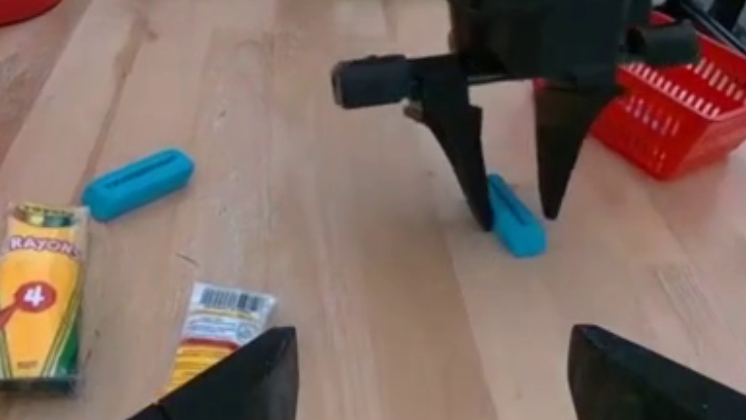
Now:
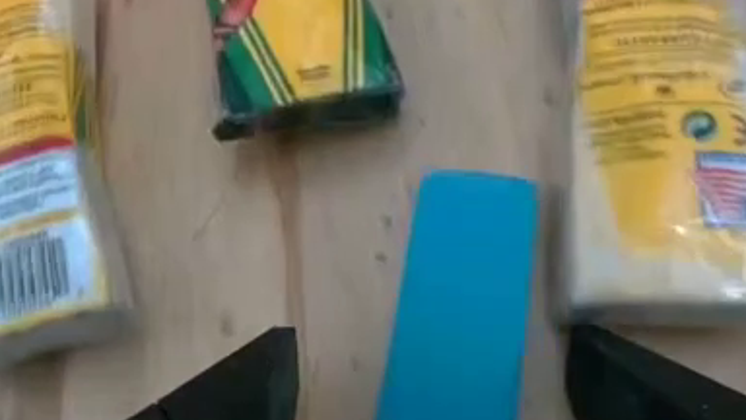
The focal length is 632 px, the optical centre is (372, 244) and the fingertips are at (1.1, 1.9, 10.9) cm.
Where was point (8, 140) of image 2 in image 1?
out of view
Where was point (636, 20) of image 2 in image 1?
[196, 363]
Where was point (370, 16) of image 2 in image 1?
[73, 337]
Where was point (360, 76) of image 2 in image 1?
[52, 370]
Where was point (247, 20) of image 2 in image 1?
[0, 330]
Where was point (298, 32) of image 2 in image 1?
[26, 340]
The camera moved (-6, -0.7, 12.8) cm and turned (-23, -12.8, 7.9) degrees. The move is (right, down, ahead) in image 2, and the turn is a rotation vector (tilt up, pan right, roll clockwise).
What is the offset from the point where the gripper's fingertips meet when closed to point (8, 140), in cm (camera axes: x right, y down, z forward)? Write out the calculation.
In image 1: out of view, so can't triangulate
Depth by eye: about 12.0 cm
Right of the camera = (x - centre x) * depth / focal length = (8 - 372) * 12.0 / 632 = -6.9 cm
Down from the camera = (y - centre y) * depth / focal length = (140 - 244) * 12.0 / 632 = -2.0 cm
Offset = (right, down, depth) - fingertips = (-6.9, -2.0, 12.0) - (1.1, 1.9, 10.9) = (-8.0, -3.9, 1.1) cm
Between the fingers? no
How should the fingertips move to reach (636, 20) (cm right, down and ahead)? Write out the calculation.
In image 1: (196, 363)
Lens distortion: small
Without the rotation = (196, 363) rotated by (23, 12.8, -7.9) degrees = (343, 119)
Disparity in x = 343 - 636 = -293 px
Pixels from centre = 343 - 372 = -29 px
Depth = (focal length * move right - pixels from centre * move ahead) / disparity = (632 * (-6) - (-29) * 12.8) / (-293) = (-3792 - (-371.2)) / (-293) = -3420.8 / (-293) = 11.7 cm
Right of the camera = (x - centre x) * depth / focal length = (636 - 372) * 11.7 / 632 = 4.9 cm
Down from the camera = (y - centre y) * depth / focal length = (20 - 244) * 11.7 / 632 = -4.1 cm
Offset = (right, down, depth) - fingertips = (4.9, -4.1, 11.7) - (1.1, 1.9, 10.9) = (3.8, -6.0, 0.8) cm
Between the fingers? no
